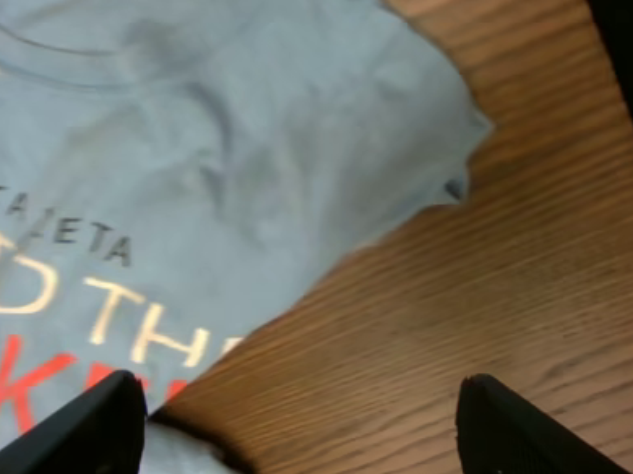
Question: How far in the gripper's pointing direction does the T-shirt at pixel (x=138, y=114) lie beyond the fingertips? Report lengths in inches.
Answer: Approx. 6.6 inches.

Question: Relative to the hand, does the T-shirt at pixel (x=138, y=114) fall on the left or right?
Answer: Left.

